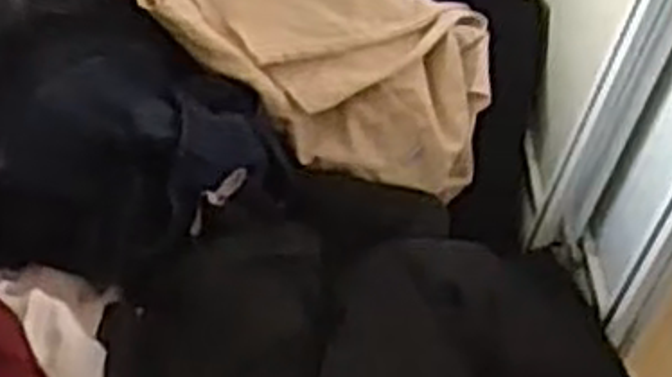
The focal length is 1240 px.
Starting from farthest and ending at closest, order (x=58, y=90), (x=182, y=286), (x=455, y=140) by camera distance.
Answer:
(x=455, y=140) > (x=58, y=90) > (x=182, y=286)

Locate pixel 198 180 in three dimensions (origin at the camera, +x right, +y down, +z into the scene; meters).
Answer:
(-0.098, -0.006, 0.875)

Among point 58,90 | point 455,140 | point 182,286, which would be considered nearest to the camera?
point 182,286

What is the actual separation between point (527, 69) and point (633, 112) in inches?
7.74

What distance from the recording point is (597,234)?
1056mm

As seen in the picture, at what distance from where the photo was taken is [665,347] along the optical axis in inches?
43.71

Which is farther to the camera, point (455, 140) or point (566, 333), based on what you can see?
point (455, 140)

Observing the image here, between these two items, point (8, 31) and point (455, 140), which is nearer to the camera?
point (8, 31)

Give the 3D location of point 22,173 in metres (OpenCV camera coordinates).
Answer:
(-0.230, -0.011, 0.893)

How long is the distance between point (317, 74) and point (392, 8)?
0.094 meters

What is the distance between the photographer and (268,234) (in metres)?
0.838

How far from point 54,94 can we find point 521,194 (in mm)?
448

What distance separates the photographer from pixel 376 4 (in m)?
1.058

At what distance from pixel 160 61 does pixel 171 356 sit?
0.301m

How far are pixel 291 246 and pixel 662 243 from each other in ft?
0.888

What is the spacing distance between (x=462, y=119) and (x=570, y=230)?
0.419 ft

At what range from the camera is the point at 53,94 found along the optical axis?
35.34 inches

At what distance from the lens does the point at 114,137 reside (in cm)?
90.9

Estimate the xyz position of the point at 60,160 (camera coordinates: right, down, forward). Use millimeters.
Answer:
(-203, -20, 900)

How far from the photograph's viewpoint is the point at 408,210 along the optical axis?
92.5cm

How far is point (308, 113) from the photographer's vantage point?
1.024 meters

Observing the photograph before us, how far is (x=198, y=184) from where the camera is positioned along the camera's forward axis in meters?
0.874
